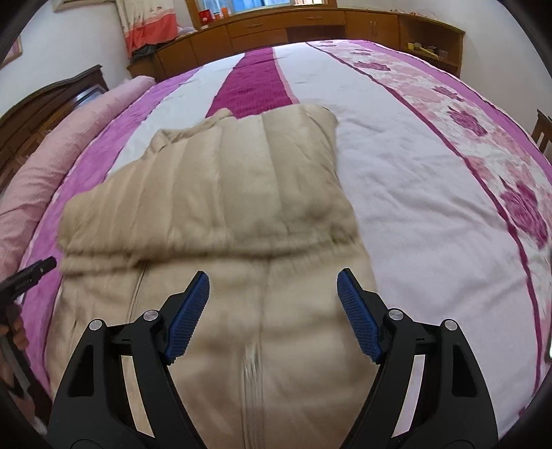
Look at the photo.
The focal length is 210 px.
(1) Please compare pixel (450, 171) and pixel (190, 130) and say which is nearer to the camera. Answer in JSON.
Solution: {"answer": "pixel (450, 171)"}
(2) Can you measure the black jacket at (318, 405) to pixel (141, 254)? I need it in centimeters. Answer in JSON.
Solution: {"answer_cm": null}
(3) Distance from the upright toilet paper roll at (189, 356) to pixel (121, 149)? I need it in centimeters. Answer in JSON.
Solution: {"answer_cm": null}
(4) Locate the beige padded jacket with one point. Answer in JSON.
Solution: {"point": [214, 214]}
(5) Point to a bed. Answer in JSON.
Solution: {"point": [414, 179]}
